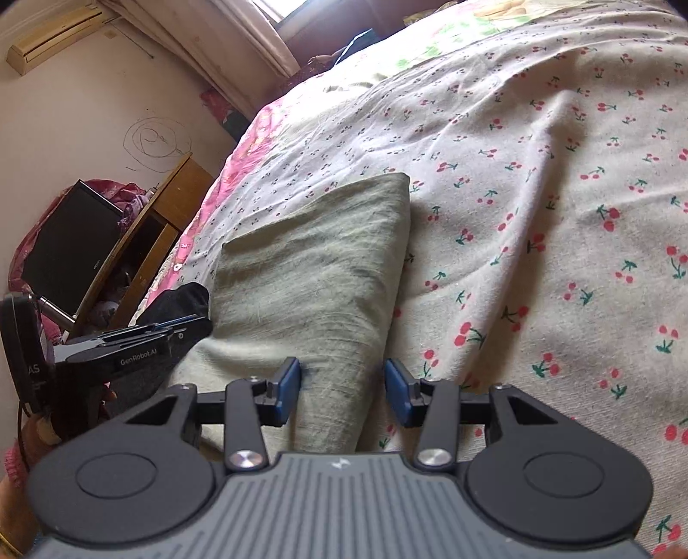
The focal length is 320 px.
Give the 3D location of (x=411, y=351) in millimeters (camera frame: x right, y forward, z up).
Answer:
(36, 155, -31)

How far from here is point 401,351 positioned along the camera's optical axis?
6.19 inches

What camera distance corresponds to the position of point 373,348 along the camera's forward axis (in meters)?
0.14

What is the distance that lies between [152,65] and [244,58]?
777 mm

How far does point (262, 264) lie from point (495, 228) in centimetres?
15.8

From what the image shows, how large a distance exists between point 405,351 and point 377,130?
314mm

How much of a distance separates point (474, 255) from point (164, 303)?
0.35 metres

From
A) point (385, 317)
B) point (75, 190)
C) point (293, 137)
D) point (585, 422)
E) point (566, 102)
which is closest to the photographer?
point (585, 422)

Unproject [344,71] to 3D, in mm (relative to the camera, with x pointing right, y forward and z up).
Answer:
(13, 778, 633)

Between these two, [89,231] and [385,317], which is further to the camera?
[89,231]

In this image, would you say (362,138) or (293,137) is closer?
(362,138)

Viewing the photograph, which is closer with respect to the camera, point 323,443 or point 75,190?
point 323,443

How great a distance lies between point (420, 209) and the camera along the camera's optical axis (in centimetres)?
22.2

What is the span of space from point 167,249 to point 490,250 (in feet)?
4.33

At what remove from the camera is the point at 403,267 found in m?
0.20

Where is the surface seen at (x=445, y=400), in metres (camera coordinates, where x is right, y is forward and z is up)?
(0.029, 0.080, -0.030)

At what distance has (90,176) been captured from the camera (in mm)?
1344

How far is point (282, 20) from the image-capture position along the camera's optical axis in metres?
1.58

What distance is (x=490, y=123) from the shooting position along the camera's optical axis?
8.94 inches

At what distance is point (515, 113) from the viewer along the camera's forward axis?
0.21 m

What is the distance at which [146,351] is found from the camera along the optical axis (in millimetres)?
196

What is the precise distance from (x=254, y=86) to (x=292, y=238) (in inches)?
86.88

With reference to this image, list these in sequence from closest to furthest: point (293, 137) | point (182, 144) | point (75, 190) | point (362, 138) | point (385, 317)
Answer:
point (385, 317)
point (362, 138)
point (293, 137)
point (75, 190)
point (182, 144)
